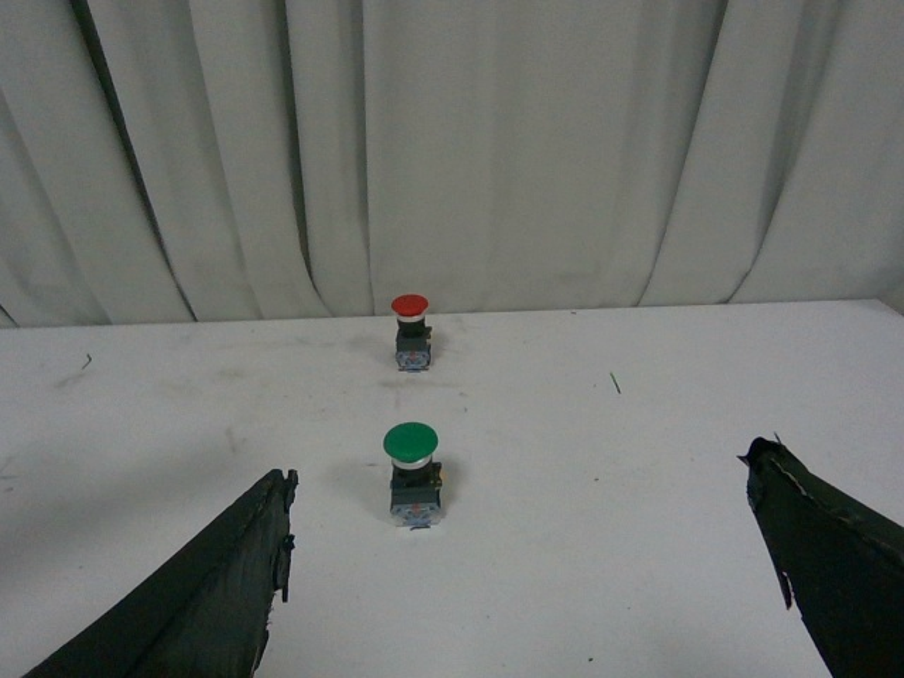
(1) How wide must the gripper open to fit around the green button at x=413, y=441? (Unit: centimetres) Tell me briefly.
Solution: Around 3.7 centimetres, I'd say.
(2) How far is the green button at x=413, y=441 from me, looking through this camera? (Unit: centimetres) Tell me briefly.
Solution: 39.3 centimetres from the camera.
